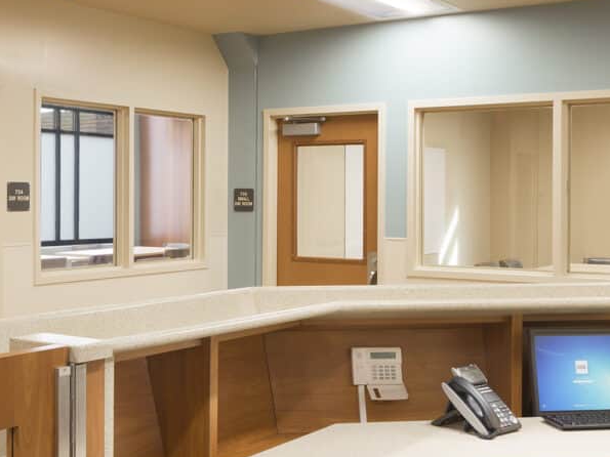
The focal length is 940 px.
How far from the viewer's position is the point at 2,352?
1.87 m

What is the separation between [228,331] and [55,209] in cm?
918

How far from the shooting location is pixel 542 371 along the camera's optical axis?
3.05 metres

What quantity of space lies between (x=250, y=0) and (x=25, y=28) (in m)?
1.32

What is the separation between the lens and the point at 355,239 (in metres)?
6.67

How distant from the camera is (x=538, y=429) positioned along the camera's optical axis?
288cm

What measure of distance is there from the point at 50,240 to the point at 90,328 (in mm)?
9151

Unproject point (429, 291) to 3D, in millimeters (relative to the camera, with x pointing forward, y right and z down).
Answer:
(2978, 380, 196)

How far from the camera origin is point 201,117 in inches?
265

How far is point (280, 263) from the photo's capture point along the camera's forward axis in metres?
6.92

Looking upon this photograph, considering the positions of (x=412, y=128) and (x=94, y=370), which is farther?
(x=412, y=128)

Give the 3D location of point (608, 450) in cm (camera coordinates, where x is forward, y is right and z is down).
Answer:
(267, 82, 61)

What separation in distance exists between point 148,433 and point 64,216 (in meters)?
9.16

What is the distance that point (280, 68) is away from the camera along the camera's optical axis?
6769 millimetres

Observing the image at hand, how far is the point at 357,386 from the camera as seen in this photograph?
117 inches

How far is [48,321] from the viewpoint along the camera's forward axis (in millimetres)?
2070

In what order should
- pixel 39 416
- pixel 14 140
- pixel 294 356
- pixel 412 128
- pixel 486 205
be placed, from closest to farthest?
pixel 39 416 → pixel 294 356 → pixel 14 140 → pixel 412 128 → pixel 486 205

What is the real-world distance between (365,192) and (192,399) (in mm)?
4342

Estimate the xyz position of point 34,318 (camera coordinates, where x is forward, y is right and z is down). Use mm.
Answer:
(2035, -598, 198)

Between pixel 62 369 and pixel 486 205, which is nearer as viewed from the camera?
pixel 62 369

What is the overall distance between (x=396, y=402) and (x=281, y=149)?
160 inches

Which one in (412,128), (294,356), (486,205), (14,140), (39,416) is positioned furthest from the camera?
(486,205)

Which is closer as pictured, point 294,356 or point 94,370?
point 94,370
